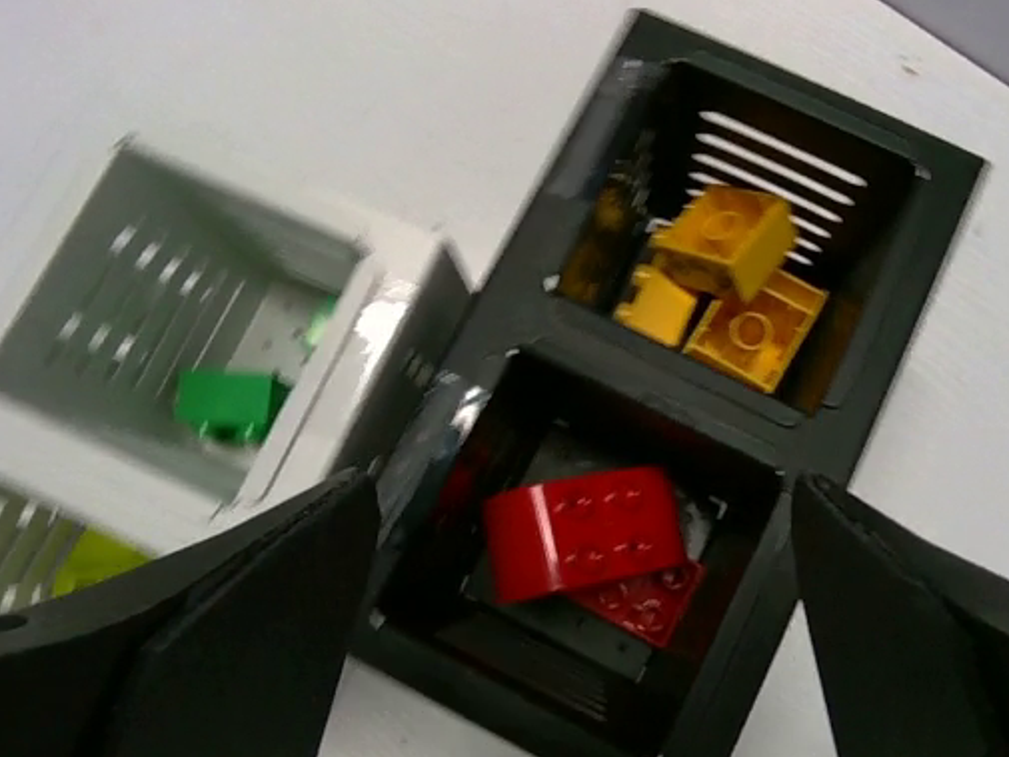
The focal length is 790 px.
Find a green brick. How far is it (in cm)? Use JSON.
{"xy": [226, 404], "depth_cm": 26.9}
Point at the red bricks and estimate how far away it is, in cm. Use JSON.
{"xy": [586, 534], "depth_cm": 23.5}
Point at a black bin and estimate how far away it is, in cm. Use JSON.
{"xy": [816, 108], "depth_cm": 21.2}
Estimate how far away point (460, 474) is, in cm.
20.3
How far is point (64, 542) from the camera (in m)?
0.254
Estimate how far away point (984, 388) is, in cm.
33.1
